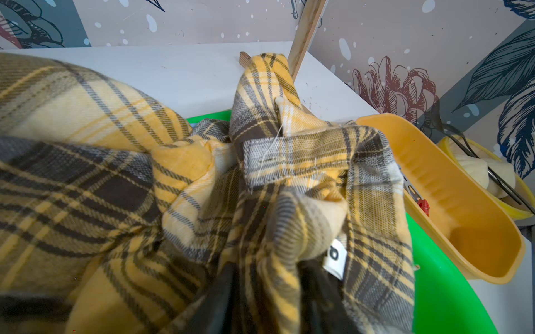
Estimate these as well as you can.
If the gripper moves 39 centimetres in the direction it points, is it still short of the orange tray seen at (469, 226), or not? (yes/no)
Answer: No
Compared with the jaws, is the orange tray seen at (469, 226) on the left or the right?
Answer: Should be right.
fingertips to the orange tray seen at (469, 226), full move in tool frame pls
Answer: Go 32.3 centimetres right, 13.1 centimetres down and 16.1 centimetres forward.
